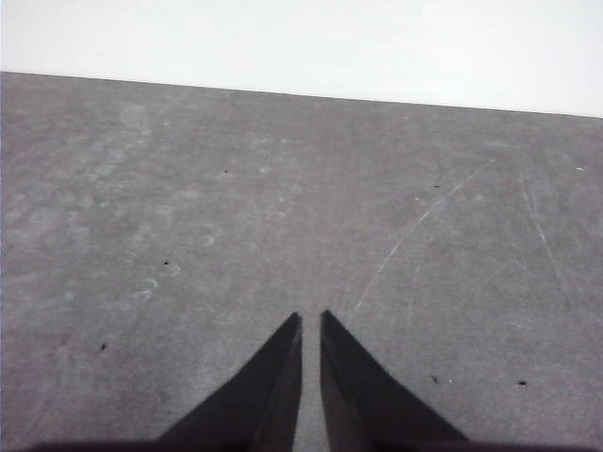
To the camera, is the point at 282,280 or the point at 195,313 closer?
the point at 195,313

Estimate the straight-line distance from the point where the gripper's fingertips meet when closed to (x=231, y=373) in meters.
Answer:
0.142

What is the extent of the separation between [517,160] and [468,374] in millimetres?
370

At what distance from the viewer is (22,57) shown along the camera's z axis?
67.9cm

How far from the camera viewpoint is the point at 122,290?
0.965 ft

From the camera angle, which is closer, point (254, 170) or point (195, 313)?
point (195, 313)

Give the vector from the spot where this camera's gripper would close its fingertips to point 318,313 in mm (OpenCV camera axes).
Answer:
(6, 31, 168)

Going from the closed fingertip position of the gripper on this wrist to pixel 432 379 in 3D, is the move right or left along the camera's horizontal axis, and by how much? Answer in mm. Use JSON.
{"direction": "right", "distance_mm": 73}

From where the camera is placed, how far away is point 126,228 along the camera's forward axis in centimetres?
35.4

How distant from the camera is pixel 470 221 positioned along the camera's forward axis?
40.7cm

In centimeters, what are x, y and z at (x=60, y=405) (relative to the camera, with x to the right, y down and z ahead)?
(-12.9, 9.4, 22.1)

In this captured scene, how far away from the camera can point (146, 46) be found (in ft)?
2.182

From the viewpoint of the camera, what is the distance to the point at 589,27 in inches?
24.07

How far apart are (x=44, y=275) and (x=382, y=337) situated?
0.238 meters

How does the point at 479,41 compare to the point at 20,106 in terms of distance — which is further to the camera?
the point at 479,41

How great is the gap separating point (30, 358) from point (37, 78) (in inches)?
22.98

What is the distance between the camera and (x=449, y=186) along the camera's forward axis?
46.5cm

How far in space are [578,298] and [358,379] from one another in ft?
1.020

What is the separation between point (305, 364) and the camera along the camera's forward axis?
25.5 centimetres

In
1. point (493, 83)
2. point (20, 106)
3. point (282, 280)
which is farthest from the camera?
point (493, 83)

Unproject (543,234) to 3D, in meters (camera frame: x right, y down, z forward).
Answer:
(0.218, 0.010, 0.397)

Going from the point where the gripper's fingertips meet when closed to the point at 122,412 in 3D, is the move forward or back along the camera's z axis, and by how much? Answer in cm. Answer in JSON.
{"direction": "forward", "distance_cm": 9.7}

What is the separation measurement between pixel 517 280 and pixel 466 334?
0.085 metres

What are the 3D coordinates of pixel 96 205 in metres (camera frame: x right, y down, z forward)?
(-0.189, -0.017, 0.380)

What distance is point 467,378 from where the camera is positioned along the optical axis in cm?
25.6

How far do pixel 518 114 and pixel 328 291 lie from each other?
1.829 feet

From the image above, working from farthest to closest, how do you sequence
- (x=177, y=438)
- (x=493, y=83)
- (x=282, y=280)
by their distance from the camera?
(x=493, y=83) > (x=282, y=280) > (x=177, y=438)
